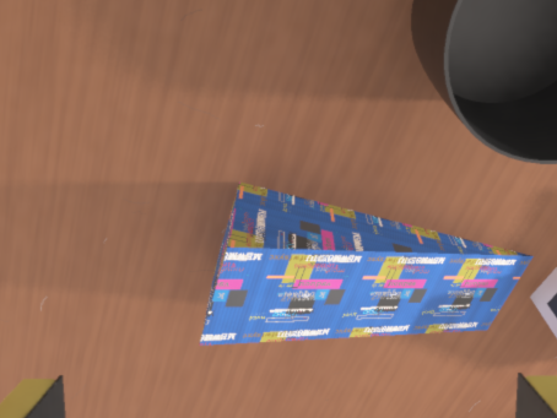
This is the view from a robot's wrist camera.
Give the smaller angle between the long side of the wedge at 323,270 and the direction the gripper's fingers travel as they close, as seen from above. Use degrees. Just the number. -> 17
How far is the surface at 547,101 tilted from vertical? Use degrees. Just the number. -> 5
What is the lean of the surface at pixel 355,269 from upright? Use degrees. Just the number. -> 71
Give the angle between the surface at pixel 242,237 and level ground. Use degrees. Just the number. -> 90
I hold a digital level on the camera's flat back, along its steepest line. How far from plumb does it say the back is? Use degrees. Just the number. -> 59
